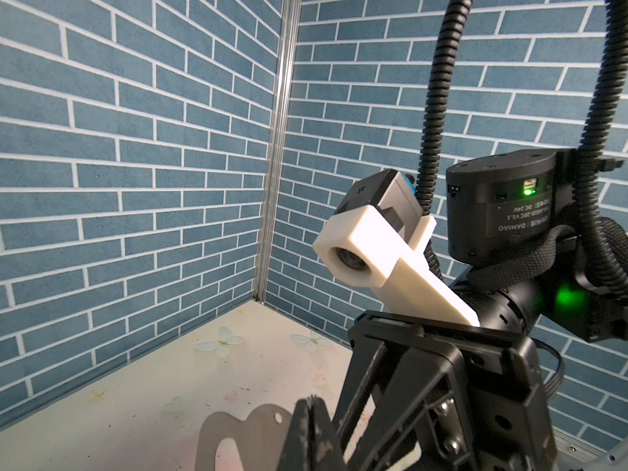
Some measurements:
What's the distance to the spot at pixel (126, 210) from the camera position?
Approximately 48.7 cm.
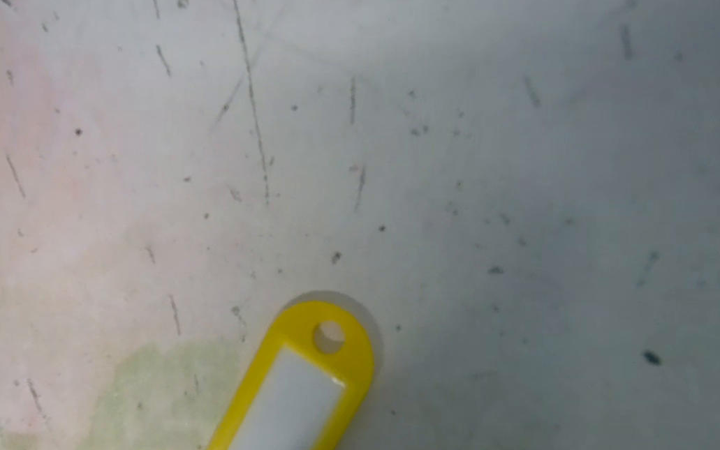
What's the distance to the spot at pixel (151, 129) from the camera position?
Approximately 9.5 cm.
